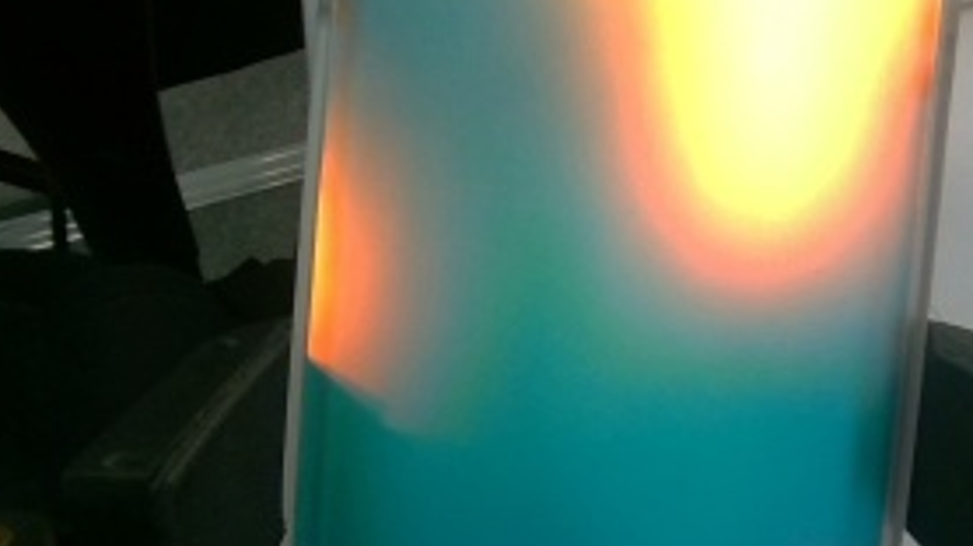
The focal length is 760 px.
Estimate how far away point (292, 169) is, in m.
1.984
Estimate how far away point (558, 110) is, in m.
0.078
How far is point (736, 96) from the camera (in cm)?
7.8
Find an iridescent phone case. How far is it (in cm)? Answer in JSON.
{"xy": [631, 85], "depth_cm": 7.8}
